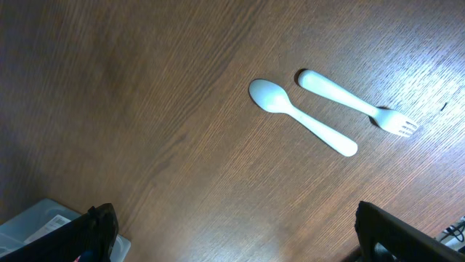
Q: Were the spoon near (269,94) and the fork near (391,120) swapped, would the camera then see the fork near (391,120) to the left or right of the spoon near (269,94)? Format: JSON
A: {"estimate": "left"}
Q: In the horizontal range covered by the spoon near (269,94) and the fork near (391,120), is the spoon near (269,94) at the right or left end? Format: JSON
A: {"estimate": "left"}
